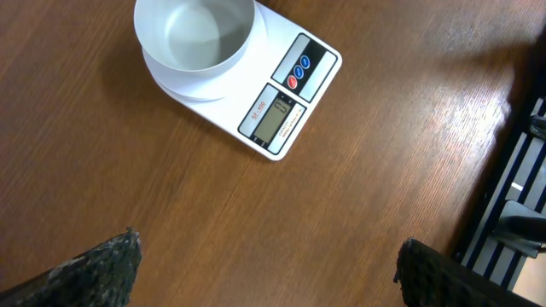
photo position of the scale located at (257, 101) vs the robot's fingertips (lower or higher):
Higher.
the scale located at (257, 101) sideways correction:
1.9 centimetres to the left.
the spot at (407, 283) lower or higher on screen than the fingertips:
Lower.
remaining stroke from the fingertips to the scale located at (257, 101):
24.6 centimetres.
